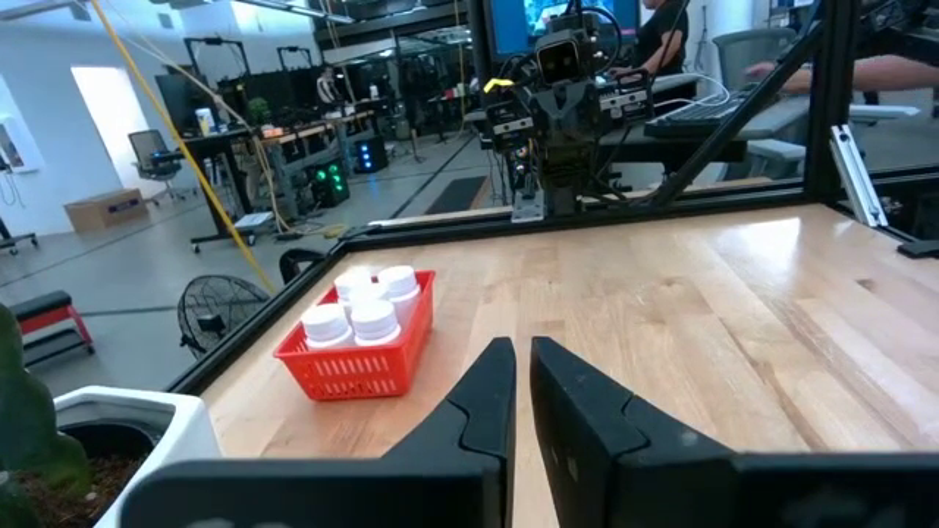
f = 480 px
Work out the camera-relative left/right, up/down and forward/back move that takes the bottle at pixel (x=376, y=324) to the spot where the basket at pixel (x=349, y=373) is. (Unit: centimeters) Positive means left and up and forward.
(+2.2, -4.0, +0.2)
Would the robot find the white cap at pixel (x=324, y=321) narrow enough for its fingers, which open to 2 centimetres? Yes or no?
no
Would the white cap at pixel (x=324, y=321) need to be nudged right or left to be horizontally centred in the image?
right
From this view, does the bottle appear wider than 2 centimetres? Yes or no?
yes
